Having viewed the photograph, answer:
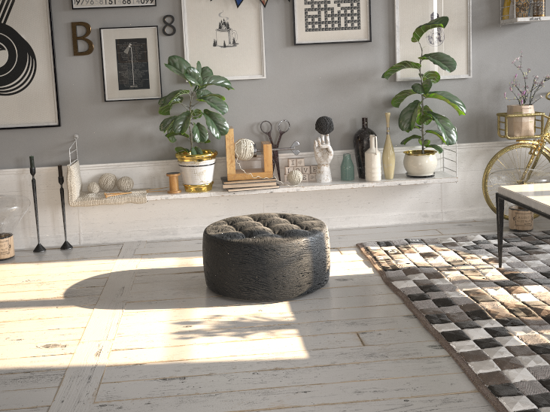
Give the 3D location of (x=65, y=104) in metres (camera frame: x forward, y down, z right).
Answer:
(4.73, -0.74, -1.52)

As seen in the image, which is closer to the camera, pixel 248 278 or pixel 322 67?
pixel 248 278

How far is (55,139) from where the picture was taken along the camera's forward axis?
4.78 metres

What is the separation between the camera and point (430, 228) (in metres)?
4.99

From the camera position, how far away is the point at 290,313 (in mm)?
3441

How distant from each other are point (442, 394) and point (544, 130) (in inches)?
118

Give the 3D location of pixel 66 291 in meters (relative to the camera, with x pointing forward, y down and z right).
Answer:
(3.92, 0.50, -1.22)

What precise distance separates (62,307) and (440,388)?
2.06 metres

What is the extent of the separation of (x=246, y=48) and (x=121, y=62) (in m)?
0.91

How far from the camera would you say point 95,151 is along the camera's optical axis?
190 inches

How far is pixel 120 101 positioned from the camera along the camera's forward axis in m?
4.74

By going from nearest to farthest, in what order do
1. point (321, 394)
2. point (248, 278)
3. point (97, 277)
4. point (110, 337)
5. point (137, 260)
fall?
point (321, 394) → point (110, 337) → point (248, 278) → point (97, 277) → point (137, 260)

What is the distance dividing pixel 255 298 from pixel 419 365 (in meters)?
1.03

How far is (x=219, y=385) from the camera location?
2724 millimetres

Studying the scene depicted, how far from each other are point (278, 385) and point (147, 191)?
241 centimetres

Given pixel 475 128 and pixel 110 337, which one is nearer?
pixel 110 337

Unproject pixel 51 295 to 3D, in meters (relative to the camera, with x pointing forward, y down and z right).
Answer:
(3.86, 0.51, -1.29)

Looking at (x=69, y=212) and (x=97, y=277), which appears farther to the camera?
(x=69, y=212)

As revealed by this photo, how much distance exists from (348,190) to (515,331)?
218 centimetres

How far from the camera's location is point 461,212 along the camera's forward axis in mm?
5207

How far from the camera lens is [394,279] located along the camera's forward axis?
12.6 ft

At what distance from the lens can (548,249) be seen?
430 cm

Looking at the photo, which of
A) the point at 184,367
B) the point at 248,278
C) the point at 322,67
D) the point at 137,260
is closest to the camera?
the point at 184,367
